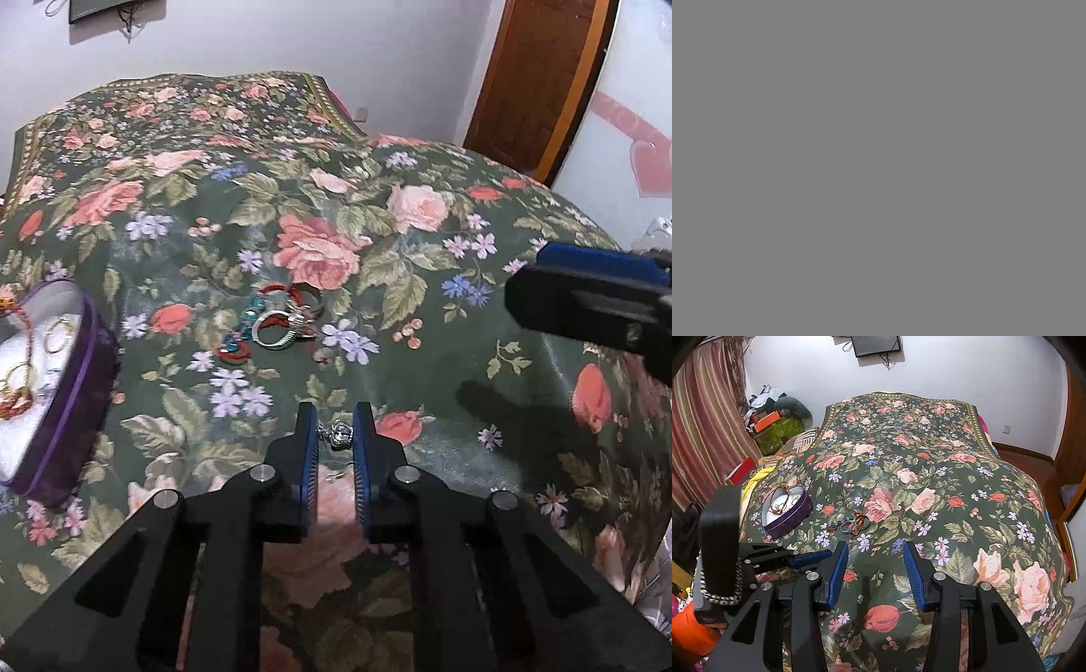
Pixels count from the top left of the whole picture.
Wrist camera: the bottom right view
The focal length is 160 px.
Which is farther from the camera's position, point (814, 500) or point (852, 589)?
point (814, 500)

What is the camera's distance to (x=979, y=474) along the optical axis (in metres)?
0.188

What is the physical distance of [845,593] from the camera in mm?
161

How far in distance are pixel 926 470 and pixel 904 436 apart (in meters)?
0.224

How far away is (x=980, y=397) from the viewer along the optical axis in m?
0.954

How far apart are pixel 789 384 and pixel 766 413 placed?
46.3 cm

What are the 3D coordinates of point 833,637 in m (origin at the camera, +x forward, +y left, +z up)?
(0.116, 0.040, -0.129)

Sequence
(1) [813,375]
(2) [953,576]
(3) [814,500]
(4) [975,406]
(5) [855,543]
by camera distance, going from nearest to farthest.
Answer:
(2) [953,576]
(5) [855,543]
(3) [814,500]
(4) [975,406]
(1) [813,375]

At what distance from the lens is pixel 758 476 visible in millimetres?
492

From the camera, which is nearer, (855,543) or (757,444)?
(855,543)

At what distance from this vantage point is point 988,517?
0.133 m

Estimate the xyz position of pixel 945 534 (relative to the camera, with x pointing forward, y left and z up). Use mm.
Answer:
(131, -64, -25)

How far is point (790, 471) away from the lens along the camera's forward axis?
375 millimetres

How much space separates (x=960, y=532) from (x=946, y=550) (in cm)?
2.3

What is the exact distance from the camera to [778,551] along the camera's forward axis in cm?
16.7

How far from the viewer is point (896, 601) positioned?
108mm

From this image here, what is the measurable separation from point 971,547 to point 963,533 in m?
0.017
